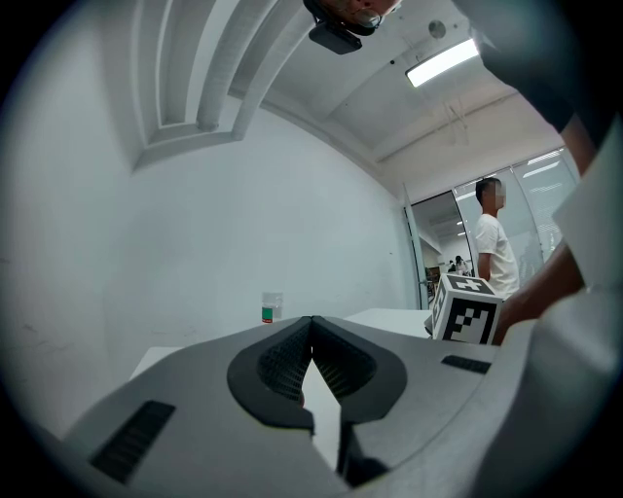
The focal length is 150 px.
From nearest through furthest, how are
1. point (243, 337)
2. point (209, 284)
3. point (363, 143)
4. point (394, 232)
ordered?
point (243, 337), point (209, 284), point (394, 232), point (363, 143)

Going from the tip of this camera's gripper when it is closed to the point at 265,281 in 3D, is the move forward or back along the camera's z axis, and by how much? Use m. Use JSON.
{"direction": "forward", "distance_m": 0.603}

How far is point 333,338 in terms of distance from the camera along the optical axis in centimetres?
8.1

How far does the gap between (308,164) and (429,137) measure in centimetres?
284.2

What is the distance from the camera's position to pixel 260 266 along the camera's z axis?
2.345 feet

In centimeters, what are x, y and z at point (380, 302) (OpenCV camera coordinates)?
(66.6, 52.5, 130.1)

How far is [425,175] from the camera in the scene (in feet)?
7.254

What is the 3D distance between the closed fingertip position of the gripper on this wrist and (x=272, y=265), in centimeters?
67.8

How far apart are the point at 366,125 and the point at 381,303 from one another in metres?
2.776

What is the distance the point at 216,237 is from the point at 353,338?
719 mm

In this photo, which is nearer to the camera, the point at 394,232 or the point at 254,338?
the point at 254,338

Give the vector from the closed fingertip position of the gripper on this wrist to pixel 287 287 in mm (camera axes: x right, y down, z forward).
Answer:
(-137, 162, 669)

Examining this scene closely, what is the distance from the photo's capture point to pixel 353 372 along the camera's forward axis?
6.4cm

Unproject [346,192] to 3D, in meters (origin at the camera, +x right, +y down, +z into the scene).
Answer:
(0.331, -0.535, 1.331)

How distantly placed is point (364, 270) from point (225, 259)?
106.6 cm

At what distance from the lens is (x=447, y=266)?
3115 mm

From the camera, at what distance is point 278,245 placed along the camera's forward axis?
799mm

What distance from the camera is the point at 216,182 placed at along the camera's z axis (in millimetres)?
648

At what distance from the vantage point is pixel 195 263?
0.538 m

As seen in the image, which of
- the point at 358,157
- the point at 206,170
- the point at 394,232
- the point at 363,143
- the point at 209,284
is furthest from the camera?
the point at 363,143

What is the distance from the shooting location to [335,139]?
5.904 feet

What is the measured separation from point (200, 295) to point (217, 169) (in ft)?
2.103

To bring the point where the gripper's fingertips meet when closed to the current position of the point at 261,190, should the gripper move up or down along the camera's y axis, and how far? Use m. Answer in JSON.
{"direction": "up", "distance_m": 0.392}

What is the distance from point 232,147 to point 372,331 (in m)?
1.064

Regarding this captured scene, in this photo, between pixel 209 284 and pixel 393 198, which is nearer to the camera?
pixel 209 284

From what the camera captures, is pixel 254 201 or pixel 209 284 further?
pixel 254 201

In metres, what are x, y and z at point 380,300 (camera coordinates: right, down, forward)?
(0.668, 0.508, 1.307)
